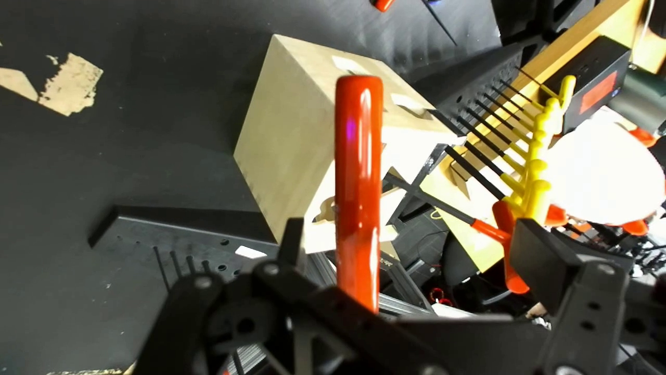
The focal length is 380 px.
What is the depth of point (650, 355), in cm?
11.3
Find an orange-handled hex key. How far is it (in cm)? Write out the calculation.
Pixel: (359, 182)
Endpoints: (335, 193), (380, 194)
Size in the image = √((380 - 335)² + (194 - 193)²) = 45 px
Real size ≈ 1.9 cm
Depth = focal length × real size / size in the image = 380 × 1.9 / 45 = 16.0 cm
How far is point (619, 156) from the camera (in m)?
0.633
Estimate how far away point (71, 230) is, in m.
0.385
